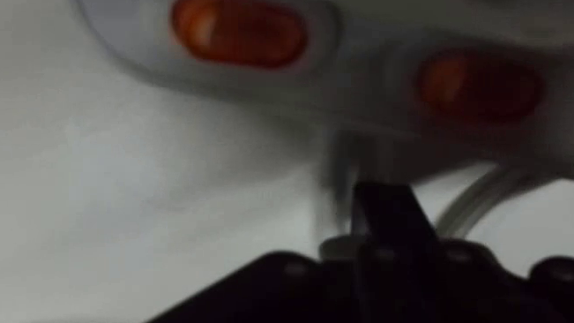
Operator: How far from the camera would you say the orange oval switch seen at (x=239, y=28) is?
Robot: Approximately 112 mm
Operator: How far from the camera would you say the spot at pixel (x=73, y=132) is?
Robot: Approximately 170 mm
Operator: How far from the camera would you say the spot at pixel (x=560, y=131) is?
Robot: Approximately 123 mm
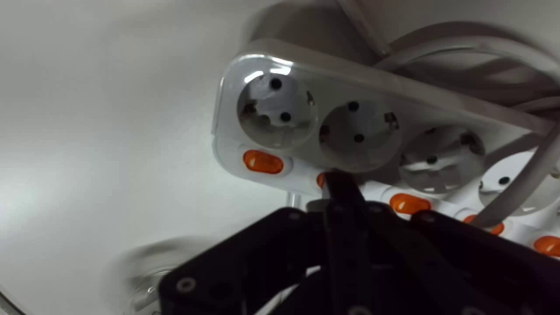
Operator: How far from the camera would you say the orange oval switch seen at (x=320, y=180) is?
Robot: Approximately 171 mm
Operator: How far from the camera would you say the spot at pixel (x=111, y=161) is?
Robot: Approximately 230 mm
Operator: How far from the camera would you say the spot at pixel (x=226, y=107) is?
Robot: Approximately 154 mm
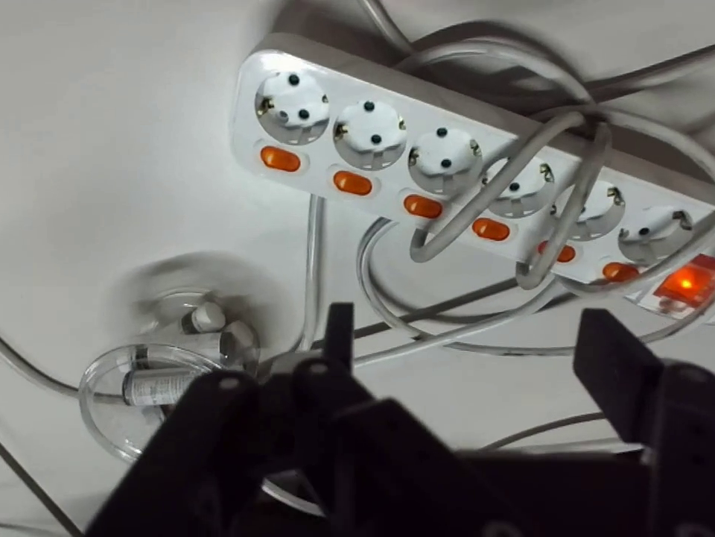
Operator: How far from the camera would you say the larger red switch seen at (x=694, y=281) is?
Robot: Approximately 312 mm
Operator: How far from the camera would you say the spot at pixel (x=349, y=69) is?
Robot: Approximately 276 mm
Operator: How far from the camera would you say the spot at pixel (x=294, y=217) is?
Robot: Approximately 374 mm
